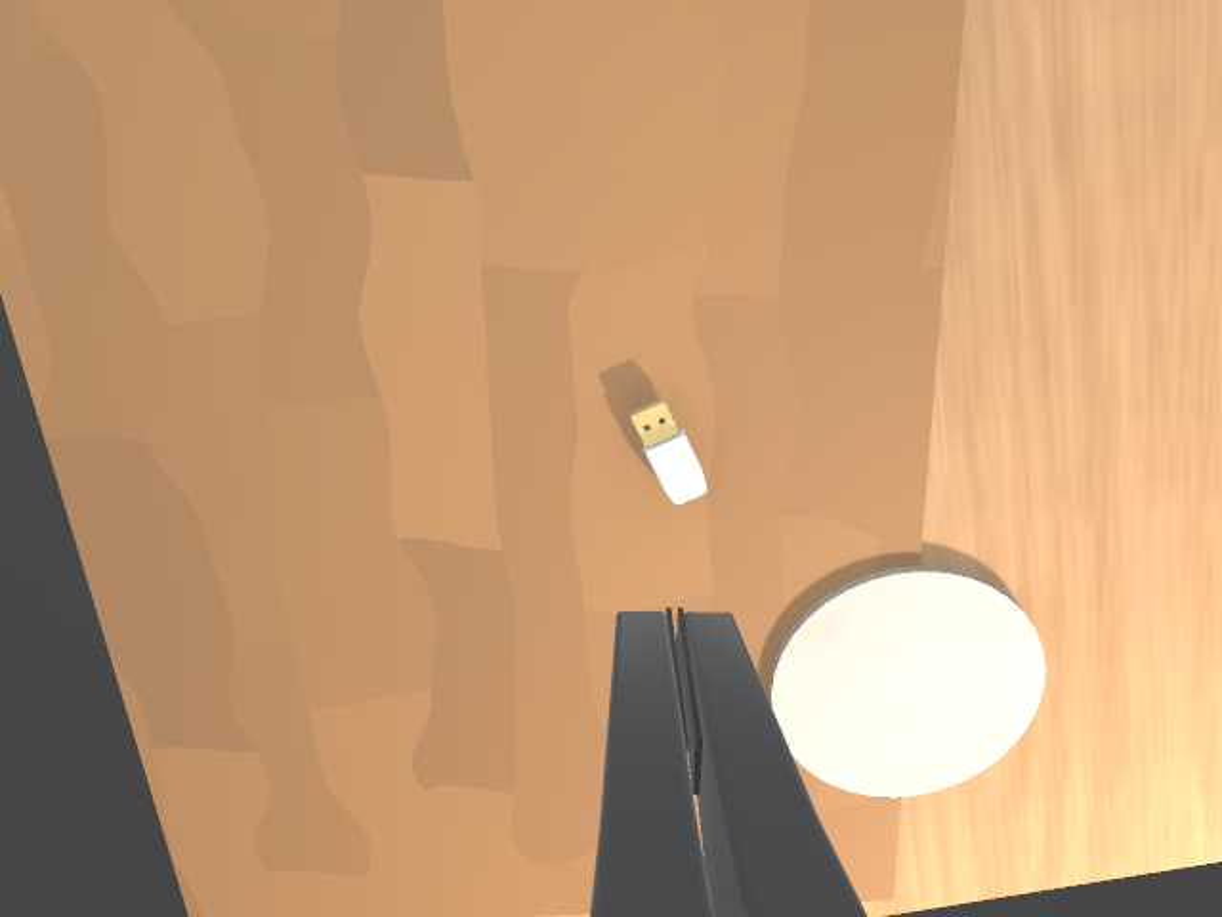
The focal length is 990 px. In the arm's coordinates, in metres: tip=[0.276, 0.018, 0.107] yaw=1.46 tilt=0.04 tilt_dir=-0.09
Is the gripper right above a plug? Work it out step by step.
Plug: at (669, 451)
Going straight down, the gripper lands at: (632, 283)
Error right in the image: about 0.013 m
Error up in the image: about -0.053 m
Image right, in the arm's axes = (cos(yaw), sin(yaw)) = (cos(1.46), sin(1.46)) = (0.111, 0.994)
Image up, in the arm's axes = (-sin(yaw), cos(yaw)) = (-0.994, 0.111)
Move = error right * image right + error up * image up = 0.013 * (0.111, 0.994) + (-0.053) * (-0.994, 0.111) = (0.054, 0.007) m
Goal = tip + move = (0.276, 0.018) + (0.054, 0.007) = (0.330, 0.025) m
Length of the move = sqrt(0.054^2 + 0.007^2) = 0.054 m
Lined up (within 0.02 m)? 0.054 >= 0.02, so no
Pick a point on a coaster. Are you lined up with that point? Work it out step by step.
Coaster: at (907, 681)
Going straight down, the gripper lands at: (632, 283)
Error right in the image: about 0.104 m
Error up in the image: about -0.145 m
Image right, in the arm's axes = (cos(yaw), sin(yaw)) = (cos(1.46), sin(1.46)) = (0.111, 0.994)
Image up, in the arm's axes = (-sin(yaw), cos(yaw)) = (-0.994, 0.111)
Move = error right * image right + error up * image up = 0.104 * (0.111, 0.994) + (-0.145) * (-0.994, 0.111) = (0.156, 0.087) m
Goal = tip + move = (0.276, 0.018) + (0.156, 0.087) = (0.432, 0.105) m
Length of the move = sqrt(0.156^2 + 0.087^2) = 0.179 m
Lined up (within 0.02 m)? 0.179 >= 0.02, so no
